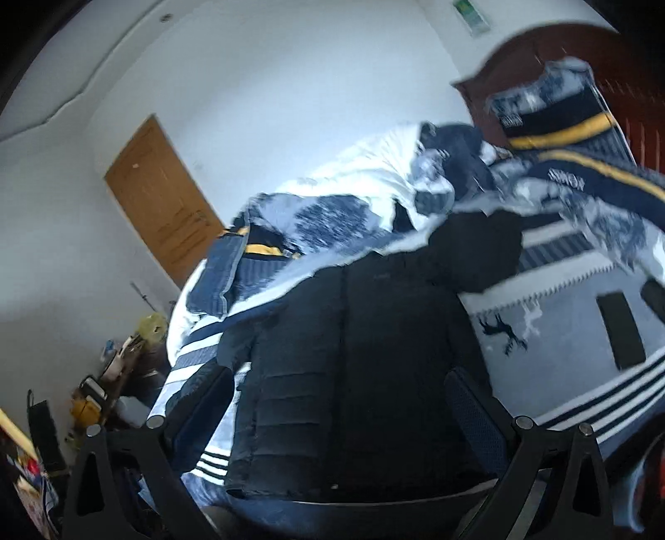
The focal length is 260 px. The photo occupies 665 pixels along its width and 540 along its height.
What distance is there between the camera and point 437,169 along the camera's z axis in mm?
774

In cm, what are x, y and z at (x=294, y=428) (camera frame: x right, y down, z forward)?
(-7.2, 23.2, 39.3)

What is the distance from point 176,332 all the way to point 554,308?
148.3cm

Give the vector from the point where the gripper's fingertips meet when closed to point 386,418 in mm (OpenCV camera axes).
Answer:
(73, 151, 218)

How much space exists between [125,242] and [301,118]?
6.996 ft

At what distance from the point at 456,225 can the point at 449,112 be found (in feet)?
5.92

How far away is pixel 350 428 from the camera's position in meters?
0.35

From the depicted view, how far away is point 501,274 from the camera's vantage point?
46.6 cm

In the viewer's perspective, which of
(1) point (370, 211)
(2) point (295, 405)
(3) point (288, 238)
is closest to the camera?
(2) point (295, 405)

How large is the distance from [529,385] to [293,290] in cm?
68.0

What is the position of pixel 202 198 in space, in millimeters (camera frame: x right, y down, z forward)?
(-1220, -866, 1971)

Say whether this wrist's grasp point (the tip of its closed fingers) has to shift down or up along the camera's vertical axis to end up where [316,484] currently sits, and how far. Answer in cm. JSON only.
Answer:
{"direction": "down", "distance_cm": 24.1}

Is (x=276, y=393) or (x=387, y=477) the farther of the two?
(x=276, y=393)

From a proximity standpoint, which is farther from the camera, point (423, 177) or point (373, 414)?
point (423, 177)

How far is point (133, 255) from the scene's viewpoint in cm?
203.3

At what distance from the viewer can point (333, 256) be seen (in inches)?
38.04

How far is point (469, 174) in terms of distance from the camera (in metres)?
0.74

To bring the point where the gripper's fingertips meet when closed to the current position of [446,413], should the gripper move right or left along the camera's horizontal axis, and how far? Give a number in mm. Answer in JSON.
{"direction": "right", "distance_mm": 156}

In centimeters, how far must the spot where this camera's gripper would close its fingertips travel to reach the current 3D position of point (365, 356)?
35.3

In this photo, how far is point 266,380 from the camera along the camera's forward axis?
0.54m

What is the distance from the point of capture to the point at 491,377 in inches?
13.47

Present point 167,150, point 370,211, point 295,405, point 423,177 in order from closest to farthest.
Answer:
point 295,405
point 423,177
point 370,211
point 167,150

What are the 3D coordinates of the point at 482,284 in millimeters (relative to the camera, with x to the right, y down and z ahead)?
(302, -20, 468)

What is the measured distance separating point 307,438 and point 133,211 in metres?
2.88

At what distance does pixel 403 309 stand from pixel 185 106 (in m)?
2.39

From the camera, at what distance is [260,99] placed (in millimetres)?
1510

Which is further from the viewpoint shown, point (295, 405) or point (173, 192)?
point (173, 192)
